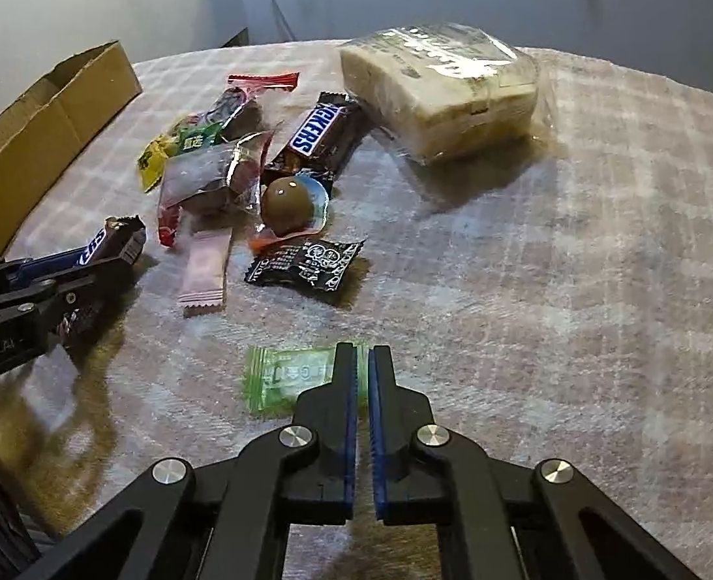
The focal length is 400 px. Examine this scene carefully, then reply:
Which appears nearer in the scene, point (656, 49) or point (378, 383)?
point (378, 383)

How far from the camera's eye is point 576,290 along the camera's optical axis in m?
0.146

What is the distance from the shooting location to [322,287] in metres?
0.159

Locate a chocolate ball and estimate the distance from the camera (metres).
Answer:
(289, 205), 0.183 metres

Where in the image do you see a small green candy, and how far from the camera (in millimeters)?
(286, 375), 143 millimeters

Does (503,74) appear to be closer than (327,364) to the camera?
No

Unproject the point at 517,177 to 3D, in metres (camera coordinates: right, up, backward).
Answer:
(0.081, 0.055, -0.186)

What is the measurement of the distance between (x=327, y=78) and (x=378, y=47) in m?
0.082

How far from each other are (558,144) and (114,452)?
0.269m

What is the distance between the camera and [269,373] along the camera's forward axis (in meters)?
0.146

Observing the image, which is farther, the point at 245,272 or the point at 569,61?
the point at 569,61

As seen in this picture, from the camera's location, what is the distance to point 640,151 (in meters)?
0.181

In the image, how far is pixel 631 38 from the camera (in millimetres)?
472

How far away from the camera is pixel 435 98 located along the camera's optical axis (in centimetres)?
16.5

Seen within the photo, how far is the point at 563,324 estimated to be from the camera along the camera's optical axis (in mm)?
139

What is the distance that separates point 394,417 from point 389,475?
18 mm

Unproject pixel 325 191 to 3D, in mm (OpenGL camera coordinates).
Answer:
(-15, 49, -194)

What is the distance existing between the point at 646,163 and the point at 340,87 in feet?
0.689

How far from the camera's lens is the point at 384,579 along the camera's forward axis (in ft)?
0.339
